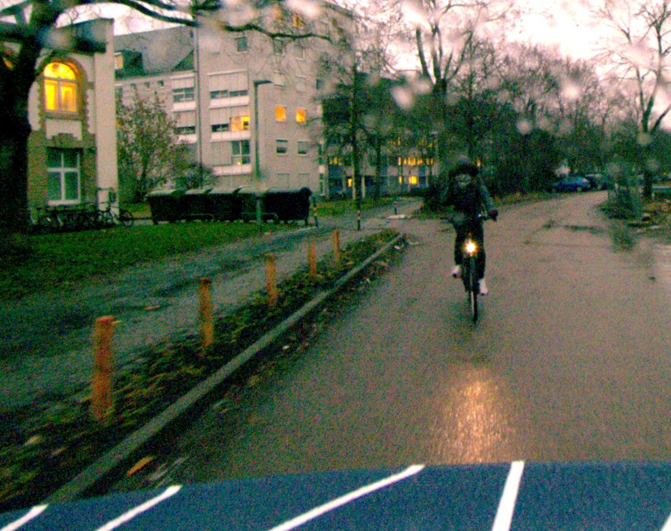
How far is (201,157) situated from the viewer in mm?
58423

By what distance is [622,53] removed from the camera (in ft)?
74.5

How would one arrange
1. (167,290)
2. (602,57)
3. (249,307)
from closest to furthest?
1. (249,307)
2. (167,290)
3. (602,57)

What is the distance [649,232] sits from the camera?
566 inches

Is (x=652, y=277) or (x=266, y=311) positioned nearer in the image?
(x=266, y=311)

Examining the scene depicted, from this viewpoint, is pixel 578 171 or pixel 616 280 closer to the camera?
pixel 616 280

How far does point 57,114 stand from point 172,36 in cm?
1290

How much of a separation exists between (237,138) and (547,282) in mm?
49430

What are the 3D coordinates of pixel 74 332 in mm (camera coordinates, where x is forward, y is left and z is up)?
(7577, 2590, -634)

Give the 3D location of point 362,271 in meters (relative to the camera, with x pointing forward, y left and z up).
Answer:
(10.44, -0.57, -0.10)

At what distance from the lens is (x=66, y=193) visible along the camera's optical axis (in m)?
27.5

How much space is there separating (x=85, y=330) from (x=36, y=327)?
711mm

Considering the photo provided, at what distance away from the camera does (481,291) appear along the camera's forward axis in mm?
7005

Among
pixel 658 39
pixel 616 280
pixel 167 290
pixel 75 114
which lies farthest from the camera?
pixel 75 114

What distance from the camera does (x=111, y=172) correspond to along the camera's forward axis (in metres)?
28.0

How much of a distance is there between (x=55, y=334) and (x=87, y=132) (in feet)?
71.4

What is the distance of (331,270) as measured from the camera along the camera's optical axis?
1055 cm

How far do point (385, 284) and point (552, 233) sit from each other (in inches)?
325

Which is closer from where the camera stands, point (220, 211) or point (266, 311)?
point (266, 311)

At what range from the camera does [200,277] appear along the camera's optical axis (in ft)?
35.2

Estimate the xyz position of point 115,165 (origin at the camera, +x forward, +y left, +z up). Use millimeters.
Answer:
(28111, 8646, 4431)

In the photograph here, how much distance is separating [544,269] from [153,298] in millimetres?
6152

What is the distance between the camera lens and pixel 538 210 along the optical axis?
24103 mm
